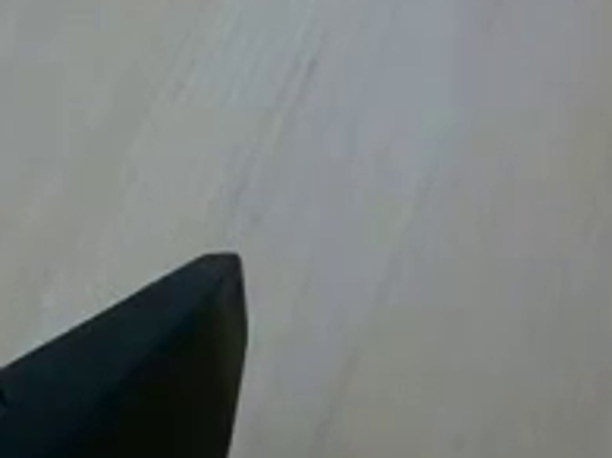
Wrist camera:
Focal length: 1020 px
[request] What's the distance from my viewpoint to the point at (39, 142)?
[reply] 6.6 in
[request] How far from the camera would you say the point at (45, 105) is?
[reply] 6.7 in
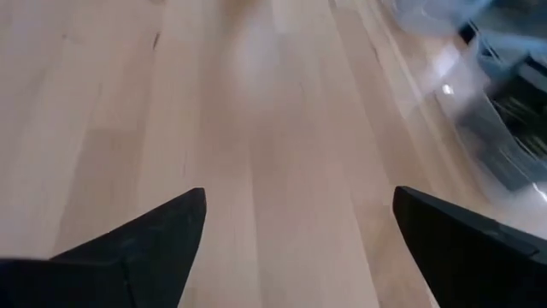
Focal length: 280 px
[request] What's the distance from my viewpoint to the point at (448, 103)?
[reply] 13.9 in
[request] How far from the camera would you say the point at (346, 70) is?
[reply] 13.8 in
